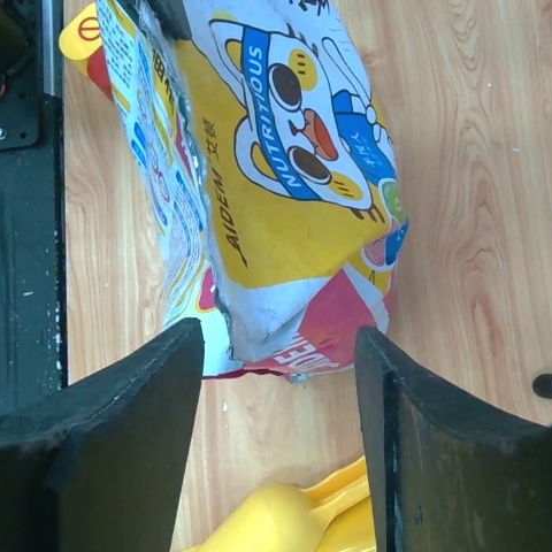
What's the camera's distance to the bag at (297, 173)? Answer in millimetres.

221 millimetres.

What's the sideways correction so the jaws line up with the bag at (297, 173)? Answer in millimetres.

Right: 6 millimetres.

